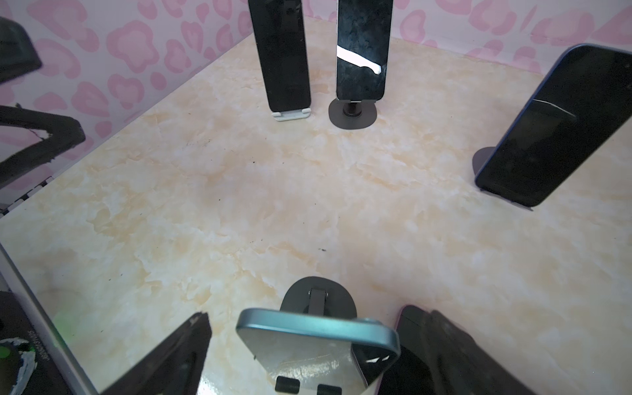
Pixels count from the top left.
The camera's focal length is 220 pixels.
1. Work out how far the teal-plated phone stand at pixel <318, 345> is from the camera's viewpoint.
94 mm
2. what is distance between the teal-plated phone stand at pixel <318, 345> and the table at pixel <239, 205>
246 mm
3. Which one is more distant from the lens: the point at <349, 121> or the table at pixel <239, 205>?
the point at <349, 121>
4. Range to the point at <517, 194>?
263 mm
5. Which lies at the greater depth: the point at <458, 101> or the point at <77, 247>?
the point at <458, 101>
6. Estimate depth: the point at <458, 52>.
476 mm
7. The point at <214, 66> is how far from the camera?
488 mm
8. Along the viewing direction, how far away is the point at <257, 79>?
453 mm
